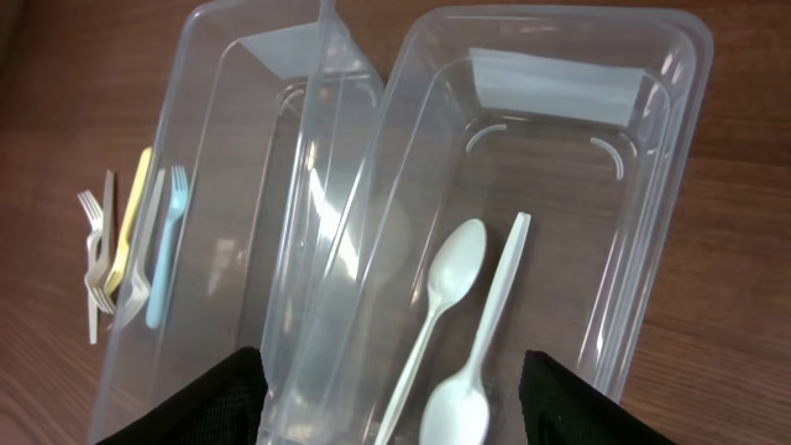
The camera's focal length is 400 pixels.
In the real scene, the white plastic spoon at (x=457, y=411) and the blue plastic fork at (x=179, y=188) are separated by 0.339 m, point to point.
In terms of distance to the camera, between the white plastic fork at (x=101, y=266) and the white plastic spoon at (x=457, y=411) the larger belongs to the white plastic fork.
